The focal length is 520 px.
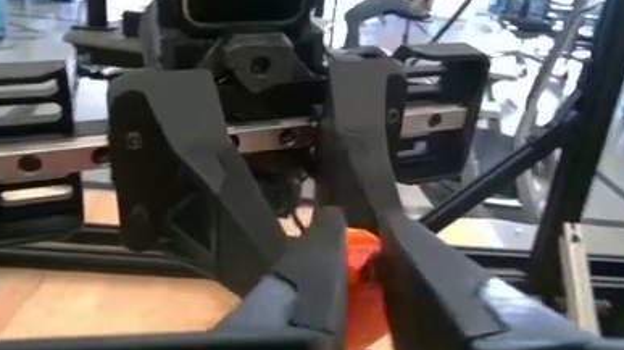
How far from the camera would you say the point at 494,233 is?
0.790 meters

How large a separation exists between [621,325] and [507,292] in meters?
0.748

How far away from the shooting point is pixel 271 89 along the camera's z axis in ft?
0.602

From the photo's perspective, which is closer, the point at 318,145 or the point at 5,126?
the point at 5,126

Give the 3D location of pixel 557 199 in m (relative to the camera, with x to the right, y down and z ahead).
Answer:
(0.289, 0.028, 0.616)

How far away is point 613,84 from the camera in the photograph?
0.547 meters

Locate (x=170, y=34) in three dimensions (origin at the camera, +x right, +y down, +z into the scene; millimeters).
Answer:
(-50, -50, 181)

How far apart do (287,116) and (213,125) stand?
44 mm

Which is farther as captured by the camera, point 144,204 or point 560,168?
point 560,168

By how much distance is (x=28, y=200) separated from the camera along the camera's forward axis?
0.163 meters

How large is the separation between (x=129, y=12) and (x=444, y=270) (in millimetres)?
1121

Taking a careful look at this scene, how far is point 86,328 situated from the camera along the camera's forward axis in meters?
0.539

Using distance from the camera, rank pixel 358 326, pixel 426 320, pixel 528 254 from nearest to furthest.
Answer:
pixel 426 320, pixel 358 326, pixel 528 254

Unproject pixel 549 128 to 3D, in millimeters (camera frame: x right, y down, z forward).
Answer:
(265, -53, 579)

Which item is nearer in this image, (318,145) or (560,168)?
(318,145)

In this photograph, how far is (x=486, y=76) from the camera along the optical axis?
20.4cm

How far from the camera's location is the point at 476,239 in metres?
0.762

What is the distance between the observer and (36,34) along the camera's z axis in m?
4.729

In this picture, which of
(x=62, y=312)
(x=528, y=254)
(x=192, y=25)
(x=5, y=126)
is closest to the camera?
(x=5, y=126)

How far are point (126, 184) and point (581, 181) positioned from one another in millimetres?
578

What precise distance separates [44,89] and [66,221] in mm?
46

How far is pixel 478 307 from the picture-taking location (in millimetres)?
67

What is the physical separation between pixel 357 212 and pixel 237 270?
3.9 cm
